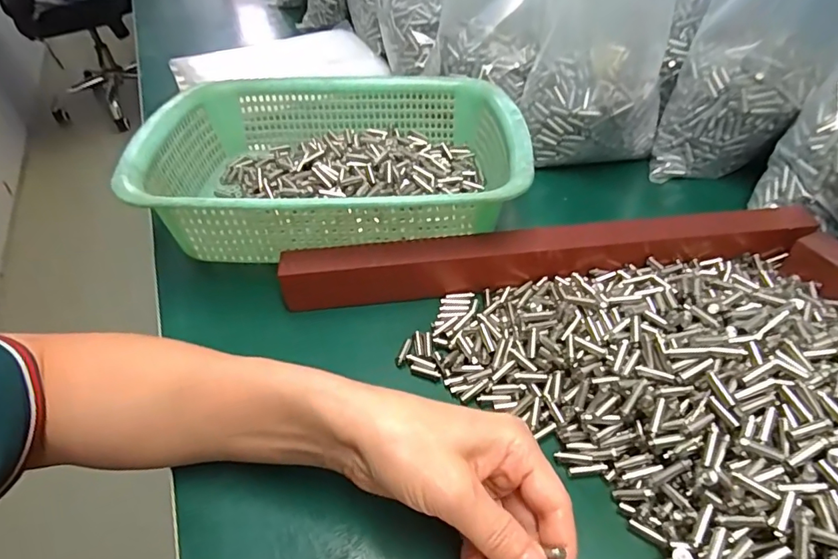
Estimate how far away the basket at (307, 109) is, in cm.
42.5
